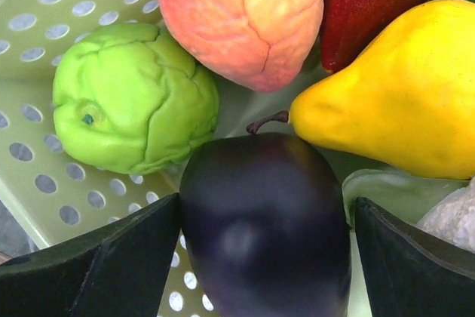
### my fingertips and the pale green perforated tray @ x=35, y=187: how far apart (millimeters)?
88 millimeters

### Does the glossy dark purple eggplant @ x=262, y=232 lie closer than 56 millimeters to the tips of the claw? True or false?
true

